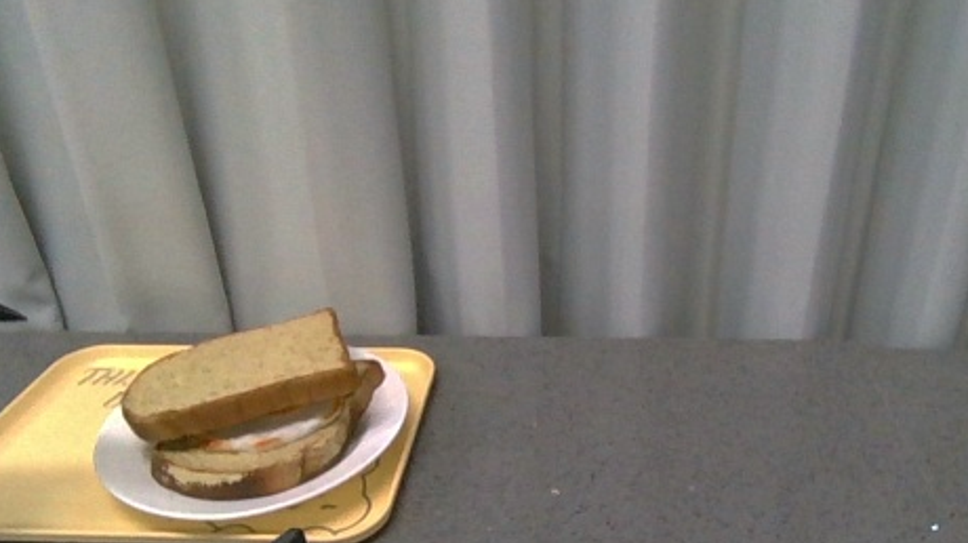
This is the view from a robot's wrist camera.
Operator: What would the bread at (x=234, y=379) measure tip to tip?
A. 38.9 cm B. 13.7 cm C. 23.1 cm D. 65.3 cm
Robot: B
